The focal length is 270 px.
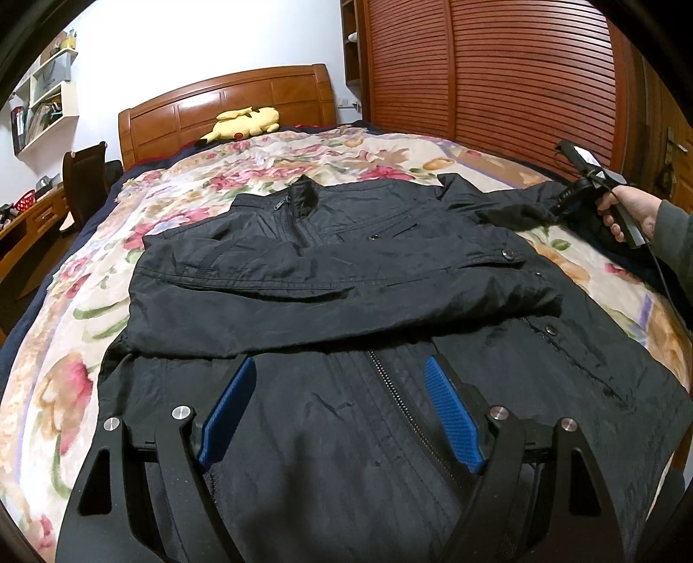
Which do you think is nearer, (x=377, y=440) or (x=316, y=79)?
(x=377, y=440)

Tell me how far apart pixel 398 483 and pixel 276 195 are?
48.1cm

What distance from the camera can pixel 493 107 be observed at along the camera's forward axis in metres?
0.630

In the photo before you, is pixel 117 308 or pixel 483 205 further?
pixel 483 205

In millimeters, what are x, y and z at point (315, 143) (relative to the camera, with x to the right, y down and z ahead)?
(-112, -658, 1055)

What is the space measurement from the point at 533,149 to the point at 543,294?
2.305 ft

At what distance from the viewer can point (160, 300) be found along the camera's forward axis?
0.243 metres

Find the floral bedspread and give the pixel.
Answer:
(65, 347)

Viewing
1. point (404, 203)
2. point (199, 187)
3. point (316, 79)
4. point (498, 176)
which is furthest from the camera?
point (316, 79)

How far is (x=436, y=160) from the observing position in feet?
1.997

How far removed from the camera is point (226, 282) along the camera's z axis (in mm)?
266

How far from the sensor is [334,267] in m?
0.284

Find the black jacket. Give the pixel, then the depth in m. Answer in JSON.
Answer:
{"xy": [347, 277], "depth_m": 0.269}

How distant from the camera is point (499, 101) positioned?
59.5cm

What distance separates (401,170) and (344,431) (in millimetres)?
614

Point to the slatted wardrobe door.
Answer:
[498,78]

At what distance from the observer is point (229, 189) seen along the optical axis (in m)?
0.636

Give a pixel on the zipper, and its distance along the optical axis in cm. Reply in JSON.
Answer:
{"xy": [403, 403], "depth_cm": 16.4}

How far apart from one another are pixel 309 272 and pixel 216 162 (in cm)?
110.1

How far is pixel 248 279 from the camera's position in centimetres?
26.6

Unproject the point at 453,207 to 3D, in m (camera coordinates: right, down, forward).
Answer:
(0.175, -0.131, 0.374)

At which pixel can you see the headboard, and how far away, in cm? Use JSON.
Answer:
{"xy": [224, 105], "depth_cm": 119.9}
